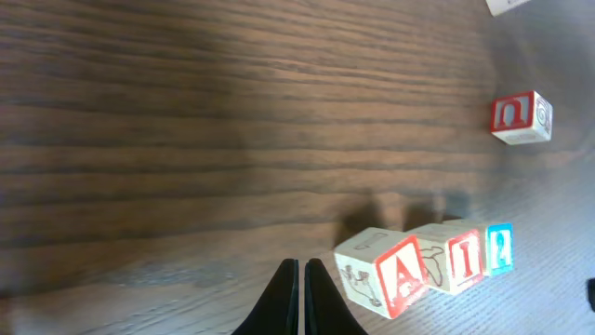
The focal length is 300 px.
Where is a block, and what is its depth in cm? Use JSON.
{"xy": [381, 268], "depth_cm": 13.2}
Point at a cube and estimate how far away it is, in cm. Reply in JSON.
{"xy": [449, 242], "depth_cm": 15.8}
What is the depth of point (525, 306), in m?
0.256
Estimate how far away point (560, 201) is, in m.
0.303
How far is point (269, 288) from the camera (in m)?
0.072
